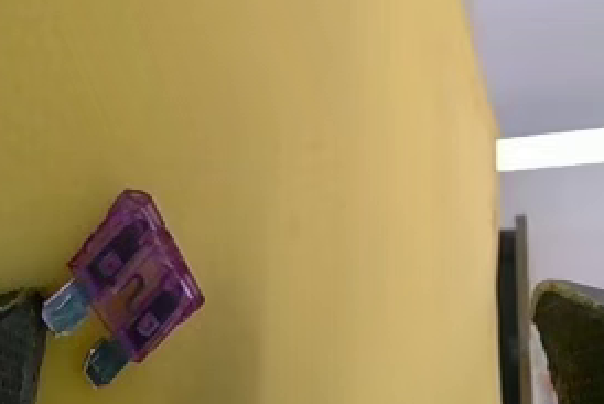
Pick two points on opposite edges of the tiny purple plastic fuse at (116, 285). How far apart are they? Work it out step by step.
Real size ≈ 1.6 cm
Edges: (82, 248), (166, 338)
Apparent size = √((166 - 82)² + (338 - 248)²) = 123 px
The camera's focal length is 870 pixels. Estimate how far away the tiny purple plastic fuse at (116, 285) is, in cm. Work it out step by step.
Distance from the camera = focal length · real size / apparent size = 870 · 1.6 / 123 = 11.3 cm
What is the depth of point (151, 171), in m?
0.12
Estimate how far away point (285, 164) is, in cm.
17.3
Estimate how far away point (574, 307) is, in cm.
9.2
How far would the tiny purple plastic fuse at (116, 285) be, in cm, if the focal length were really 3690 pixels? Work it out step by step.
Distance from the camera = focal length · real size / apparent size = 3690 · 1.6 / 123 = 48.0 cm
